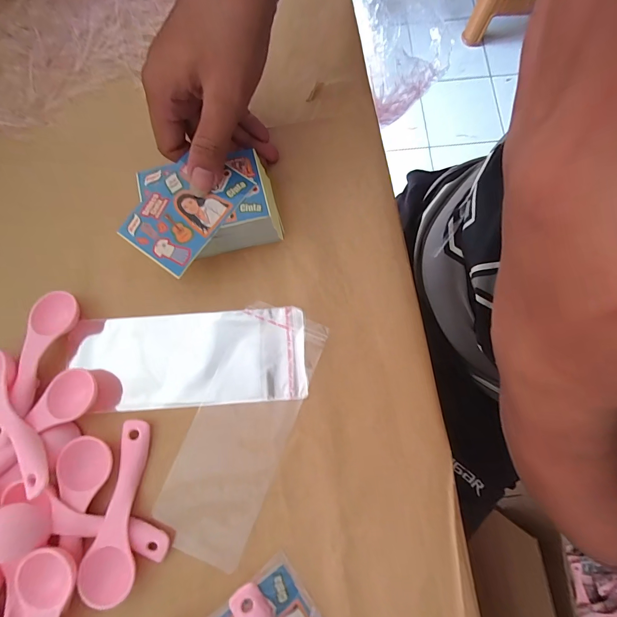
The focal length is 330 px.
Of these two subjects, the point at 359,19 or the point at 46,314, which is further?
the point at 359,19

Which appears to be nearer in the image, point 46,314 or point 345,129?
point 46,314

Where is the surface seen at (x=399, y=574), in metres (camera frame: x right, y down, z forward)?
(0.061, 0.180, 0.223)

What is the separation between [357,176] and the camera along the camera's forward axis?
0.29 m

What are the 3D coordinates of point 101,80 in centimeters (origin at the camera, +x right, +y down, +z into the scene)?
(-19.3, -21.3, 30.9)

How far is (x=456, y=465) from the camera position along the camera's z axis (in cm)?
37.7

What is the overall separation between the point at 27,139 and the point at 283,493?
37.3 cm

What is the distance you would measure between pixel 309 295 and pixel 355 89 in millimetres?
203

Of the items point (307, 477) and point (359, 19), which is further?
point (359, 19)

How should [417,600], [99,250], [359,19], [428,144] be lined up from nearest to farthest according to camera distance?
[417,600] → [99,250] → [359,19] → [428,144]

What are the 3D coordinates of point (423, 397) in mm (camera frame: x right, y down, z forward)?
(85, 66, 246)

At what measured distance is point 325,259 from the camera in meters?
0.27

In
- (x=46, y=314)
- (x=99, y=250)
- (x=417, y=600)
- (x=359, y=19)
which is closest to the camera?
(x=417, y=600)

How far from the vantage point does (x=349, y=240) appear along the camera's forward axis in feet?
0.90

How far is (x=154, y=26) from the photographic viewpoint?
317 mm

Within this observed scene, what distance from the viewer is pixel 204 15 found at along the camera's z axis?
0.19 meters

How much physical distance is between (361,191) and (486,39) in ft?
5.59

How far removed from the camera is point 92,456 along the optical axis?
0.754 ft

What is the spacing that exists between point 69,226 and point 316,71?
0.867 feet

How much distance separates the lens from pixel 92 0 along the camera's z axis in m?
0.32

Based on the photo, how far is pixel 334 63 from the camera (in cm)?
31.4

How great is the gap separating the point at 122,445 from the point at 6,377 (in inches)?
3.81

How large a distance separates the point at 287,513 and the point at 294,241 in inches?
8.10
